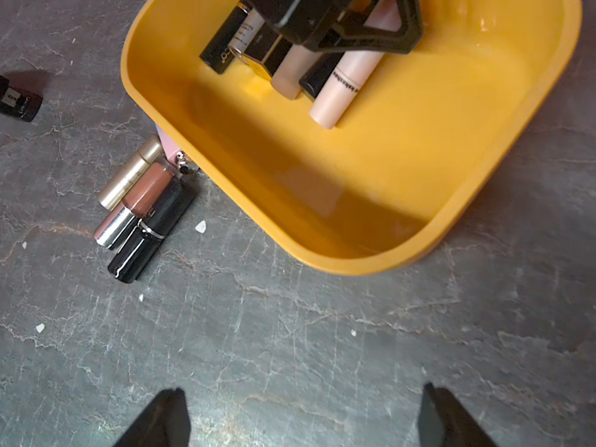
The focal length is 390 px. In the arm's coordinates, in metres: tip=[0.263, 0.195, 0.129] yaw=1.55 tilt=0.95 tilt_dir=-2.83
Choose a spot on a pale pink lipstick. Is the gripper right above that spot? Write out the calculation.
Pale pink lipstick: at (343, 86)
Spot straight below the gripper: (399, 393)
Offset right in the image ≈ -0.013 m
Offset up in the image ≈ 0.156 m
Image right, in the arm's axes = (cos(yaw), sin(yaw)) = (cos(1.55), sin(1.55)) = (0.021, 1.000)
Image up, in the arm's axes = (-sin(yaw), cos(yaw)) = (-1.000, 0.021)
Move = offset right * image right + offset up * image up = -0.013 * (0.021, 1.000) + 0.156 * (-1.000, 0.021) = (-0.156, -0.010) m
Target = tip + move = (0.263, 0.195) + (-0.156, -0.010) = (0.107, 0.185) m
Distance to move = sqrt((-0.156)^2 + (-0.010)^2) = 0.156 m
Lined up (within 0.02 m)? 0.156 >= 0.02, so no
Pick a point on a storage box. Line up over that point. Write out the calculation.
Storage box: at (458, 116)
Spot straight below the gripper: (399, 393)
Offset right in the image ≈ 0.046 m
Offset up in the image ≈ 0.134 m
Image right, in the arm's axes = (cos(yaw), sin(yaw)) = (cos(1.55), sin(1.55)) = (0.021, 1.000)
Image up, in the arm's axes = (-sin(yaw), cos(yaw)) = (-1.000, 0.021)
Move = offset right * image right + offset up * image up = 0.046 * (0.021, 1.000) + 0.134 * (-1.000, 0.021) = (-0.133, 0.049) m
Target = tip + move = (0.263, 0.195) + (-0.133, 0.049) = (0.130, 0.244) m
Distance to move = sqrt((-0.133)^2 + 0.049^2) = 0.142 m
Already lined up (within 0.02 m)? 0.142 >= 0.02, so no
